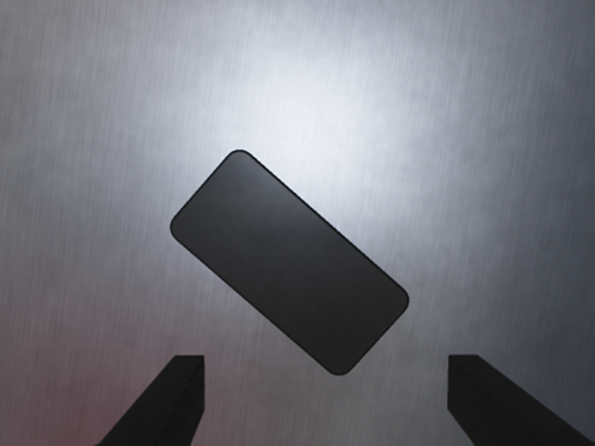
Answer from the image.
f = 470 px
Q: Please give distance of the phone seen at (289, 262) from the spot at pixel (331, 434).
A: 12.1 cm
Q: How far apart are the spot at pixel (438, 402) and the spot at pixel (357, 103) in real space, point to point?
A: 20.4 cm
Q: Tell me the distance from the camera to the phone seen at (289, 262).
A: 29.4 cm
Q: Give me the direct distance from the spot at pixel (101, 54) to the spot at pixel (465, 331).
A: 29.4 cm
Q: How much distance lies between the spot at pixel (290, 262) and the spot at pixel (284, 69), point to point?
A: 12.2 cm
